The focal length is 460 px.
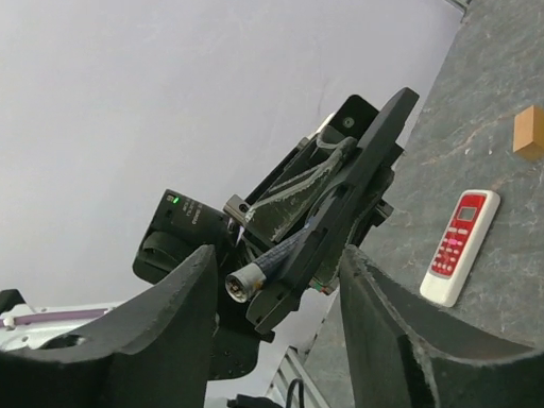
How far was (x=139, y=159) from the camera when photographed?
0.757 m

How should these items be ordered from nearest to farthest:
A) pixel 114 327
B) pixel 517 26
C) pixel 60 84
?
pixel 114 327, pixel 517 26, pixel 60 84

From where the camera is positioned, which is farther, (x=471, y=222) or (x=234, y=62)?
(x=234, y=62)

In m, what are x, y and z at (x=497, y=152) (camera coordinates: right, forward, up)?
(0.262, 0.523, 0.060)

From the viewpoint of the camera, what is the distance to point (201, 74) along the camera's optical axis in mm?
769

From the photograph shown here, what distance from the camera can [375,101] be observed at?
2.737 feet

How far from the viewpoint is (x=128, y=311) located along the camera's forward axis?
92mm

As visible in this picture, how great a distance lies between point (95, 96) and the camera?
737mm

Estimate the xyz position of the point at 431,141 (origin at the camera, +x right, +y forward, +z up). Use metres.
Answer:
(0.241, 0.683, 0.094)

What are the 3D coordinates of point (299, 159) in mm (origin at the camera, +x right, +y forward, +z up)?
(17, 288, 28)

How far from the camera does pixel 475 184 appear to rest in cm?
53.7

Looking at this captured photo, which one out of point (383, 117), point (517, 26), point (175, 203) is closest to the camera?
point (383, 117)

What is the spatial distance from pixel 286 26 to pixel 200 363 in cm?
77.4

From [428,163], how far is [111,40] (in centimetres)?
53.1

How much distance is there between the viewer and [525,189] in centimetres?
45.5

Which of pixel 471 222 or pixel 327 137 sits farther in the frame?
pixel 471 222

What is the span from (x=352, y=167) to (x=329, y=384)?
1.749 ft

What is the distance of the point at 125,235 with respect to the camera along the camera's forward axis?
2.489 ft

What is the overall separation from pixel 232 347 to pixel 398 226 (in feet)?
1.250

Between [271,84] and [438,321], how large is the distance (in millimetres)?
745

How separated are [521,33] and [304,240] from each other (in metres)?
0.583

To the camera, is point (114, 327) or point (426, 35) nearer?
point (114, 327)

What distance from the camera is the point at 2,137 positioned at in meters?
0.714
